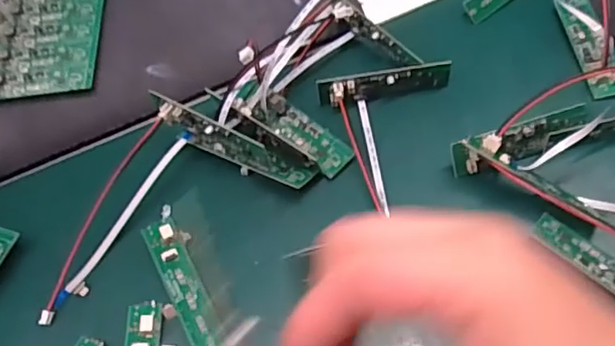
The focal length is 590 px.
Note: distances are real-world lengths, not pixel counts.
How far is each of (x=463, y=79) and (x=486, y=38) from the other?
0.039 metres

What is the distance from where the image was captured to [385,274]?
150 millimetres

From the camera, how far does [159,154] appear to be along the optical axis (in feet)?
1.137

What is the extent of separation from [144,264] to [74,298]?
0.129ft

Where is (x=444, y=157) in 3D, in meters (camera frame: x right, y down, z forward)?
(0.081, -0.009, 0.343)

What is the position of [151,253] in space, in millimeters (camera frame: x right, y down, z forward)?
(-85, 45, 328)

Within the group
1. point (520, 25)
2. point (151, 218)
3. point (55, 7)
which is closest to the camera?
point (151, 218)

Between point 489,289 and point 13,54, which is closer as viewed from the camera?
point 489,289

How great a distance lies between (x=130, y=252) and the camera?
0.331 meters

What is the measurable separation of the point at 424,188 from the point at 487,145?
0.043 m

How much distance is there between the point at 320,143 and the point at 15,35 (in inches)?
9.07

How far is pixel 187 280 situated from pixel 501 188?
18.2 cm

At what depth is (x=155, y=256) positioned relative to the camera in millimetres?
327

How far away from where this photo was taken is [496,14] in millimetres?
395

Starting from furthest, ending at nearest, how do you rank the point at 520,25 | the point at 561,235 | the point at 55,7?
1. the point at 55,7
2. the point at 520,25
3. the point at 561,235

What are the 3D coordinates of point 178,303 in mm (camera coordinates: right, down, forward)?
(-68, 69, 312)

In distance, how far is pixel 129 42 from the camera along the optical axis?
40.9 cm

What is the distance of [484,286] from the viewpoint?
142 millimetres

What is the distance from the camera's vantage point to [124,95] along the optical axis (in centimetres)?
38.9

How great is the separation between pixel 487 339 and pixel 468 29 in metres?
0.296

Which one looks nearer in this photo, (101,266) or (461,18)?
(101,266)

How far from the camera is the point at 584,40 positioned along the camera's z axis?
0.371 meters

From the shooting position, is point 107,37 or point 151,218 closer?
point 151,218
